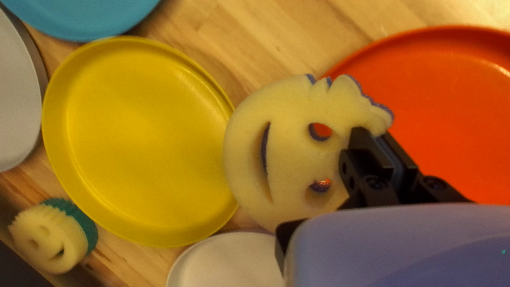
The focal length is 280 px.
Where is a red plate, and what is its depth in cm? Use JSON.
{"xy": [452, 106], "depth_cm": 24.8}
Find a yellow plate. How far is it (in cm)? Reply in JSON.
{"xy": [141, 143], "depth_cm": 33.2}
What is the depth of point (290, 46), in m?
0.27
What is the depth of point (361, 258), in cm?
6.5
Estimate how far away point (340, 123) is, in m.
0.15
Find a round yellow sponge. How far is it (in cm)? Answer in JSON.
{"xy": [289, 151], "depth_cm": 16.2}
